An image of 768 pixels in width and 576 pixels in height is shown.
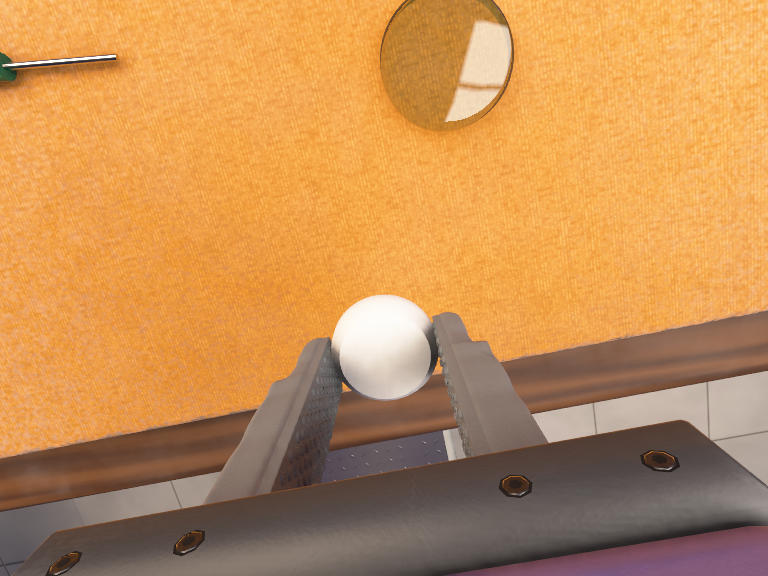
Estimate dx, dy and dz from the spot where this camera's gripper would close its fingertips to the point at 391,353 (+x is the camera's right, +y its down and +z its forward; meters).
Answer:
(0.002, -0.002, -0.017)

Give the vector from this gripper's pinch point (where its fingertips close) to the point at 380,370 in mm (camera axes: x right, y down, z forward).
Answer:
(-2, 5, -16)

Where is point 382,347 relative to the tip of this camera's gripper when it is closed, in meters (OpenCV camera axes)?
(-0.002, -0.004, -0.018)

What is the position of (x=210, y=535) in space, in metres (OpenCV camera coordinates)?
(-0.027, 0.038, 0.066)

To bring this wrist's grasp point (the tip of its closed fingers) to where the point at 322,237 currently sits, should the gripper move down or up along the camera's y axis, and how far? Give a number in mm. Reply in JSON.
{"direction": "up", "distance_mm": 62}

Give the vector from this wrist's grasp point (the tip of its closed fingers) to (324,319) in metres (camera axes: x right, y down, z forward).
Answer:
(-0.044, -0.004, 0.127)

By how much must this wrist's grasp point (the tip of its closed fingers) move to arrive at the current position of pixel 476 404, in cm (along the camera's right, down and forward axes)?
(2.2, 0.1, -7.8)

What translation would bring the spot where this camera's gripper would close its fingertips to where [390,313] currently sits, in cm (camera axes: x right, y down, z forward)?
(0.1, -1.7, -1.9)

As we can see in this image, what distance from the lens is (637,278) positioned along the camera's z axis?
0.301 m

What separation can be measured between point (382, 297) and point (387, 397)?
4.0 centimetres

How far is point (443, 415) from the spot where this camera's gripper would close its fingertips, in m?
0.200

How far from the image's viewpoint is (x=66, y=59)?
261 mm

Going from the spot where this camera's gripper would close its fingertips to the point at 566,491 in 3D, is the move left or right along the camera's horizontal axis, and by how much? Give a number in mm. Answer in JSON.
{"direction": "right", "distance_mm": 24}

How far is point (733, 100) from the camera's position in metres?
0.271

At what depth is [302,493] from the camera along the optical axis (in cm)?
7.1

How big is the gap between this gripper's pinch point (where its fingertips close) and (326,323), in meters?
0.135

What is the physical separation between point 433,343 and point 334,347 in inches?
1.56

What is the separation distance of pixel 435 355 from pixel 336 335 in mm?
41

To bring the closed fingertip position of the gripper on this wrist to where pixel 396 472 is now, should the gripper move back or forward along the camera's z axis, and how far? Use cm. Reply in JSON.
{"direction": "back", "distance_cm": 11.2}

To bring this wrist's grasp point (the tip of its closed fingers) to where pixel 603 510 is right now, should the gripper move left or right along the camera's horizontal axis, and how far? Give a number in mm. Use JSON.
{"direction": "right", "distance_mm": 27}
